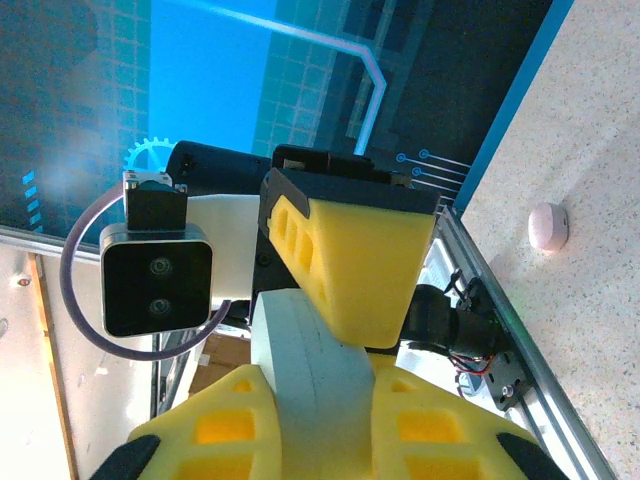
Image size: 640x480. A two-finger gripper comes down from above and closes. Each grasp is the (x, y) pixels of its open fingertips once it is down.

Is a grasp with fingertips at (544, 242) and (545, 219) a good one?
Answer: No

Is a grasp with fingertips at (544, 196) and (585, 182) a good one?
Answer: No

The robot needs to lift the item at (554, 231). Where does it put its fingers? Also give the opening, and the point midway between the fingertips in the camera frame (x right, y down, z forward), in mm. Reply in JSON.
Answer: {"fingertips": [[543, 262], [546, 200]], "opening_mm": 81, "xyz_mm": [278, -16, 482]}

